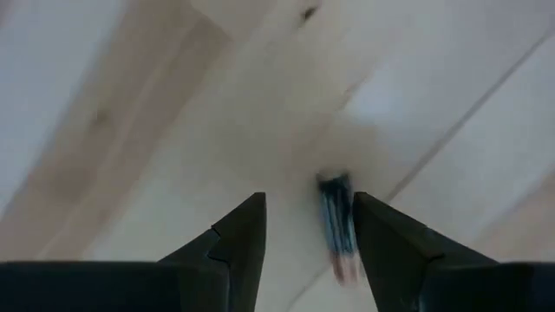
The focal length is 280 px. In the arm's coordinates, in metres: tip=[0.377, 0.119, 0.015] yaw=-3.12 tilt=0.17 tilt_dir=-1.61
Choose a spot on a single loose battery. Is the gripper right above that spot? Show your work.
Single loose battery: pixel (337, 223)
Going straight down, the gripper lands at: (304, 192)
Offset right in the image ≈ 0.015 m
Offset up in the image ≈ -0.012 m
Image right, in the arm's axes = (cos(yaw), sin(yaw)) = (cos(-3.12), sin(-3.12)) = (-1.000, -0.022)
Image up, in the arm's axes = (-sin(yaw), cos(yaw)) = (0.022, -1.000)
Move = offset right · image right + offset up · image up = 0.015 · (-1.000, -0.022) + (-0.012) · (0.022, -1.000) = (-0.015, 0.012) m
Goal = tip + move = (0.377, 0.119) + (-0.015, 0.012) = (0.362, 0.131) m
Distance to move = √((-0.015)² + 0.012²) = 0.019 m
Lined up (within 0.02 m)? 0.019 < 0.02, so yes
